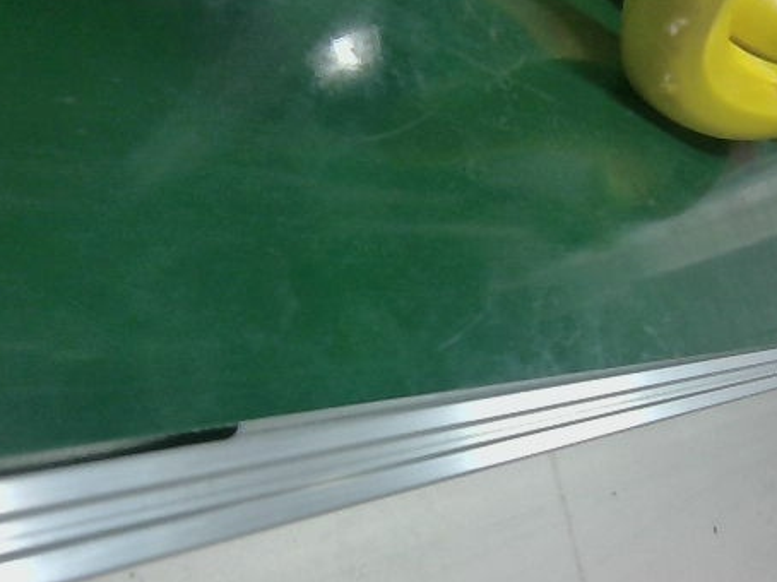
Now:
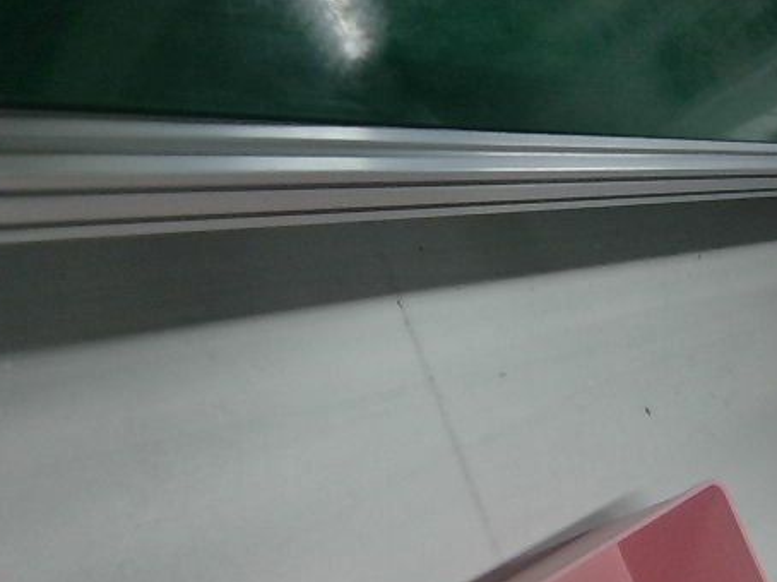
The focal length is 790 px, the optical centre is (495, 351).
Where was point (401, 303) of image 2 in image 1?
hidden
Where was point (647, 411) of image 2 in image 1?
[714, 530]
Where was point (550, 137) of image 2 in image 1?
out of view
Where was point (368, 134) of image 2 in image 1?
[707, 371]
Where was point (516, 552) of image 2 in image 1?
out of view
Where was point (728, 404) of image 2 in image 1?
[770, 523]
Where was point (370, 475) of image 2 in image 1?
out of view
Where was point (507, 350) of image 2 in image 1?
[618, 468]
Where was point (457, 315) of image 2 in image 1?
hidden
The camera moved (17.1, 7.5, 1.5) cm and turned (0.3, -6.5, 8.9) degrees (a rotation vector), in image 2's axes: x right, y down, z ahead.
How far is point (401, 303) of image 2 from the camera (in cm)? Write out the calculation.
In image 1: hidden, so can't triangulate
Depth ≈ 54.6 cm
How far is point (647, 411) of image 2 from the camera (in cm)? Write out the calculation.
In image 1: (714, 530)
Lens distortion: small
Corrected for the turn = (714, 530) rotated by (-0.3, 6.5, -8.9) degrees = (841, 497)
Disparity in x = 841 - 647 = 194 px
Pixels from centre = 841 - 495 = 346 px
Depth = (focal length * move right - pixels from centre * move ahead) / disparity = (790 * 17.1 - 346 * 1.5) / 194 = (13509 - 519) / 194 = 12990 / 194 = 67.0 cm
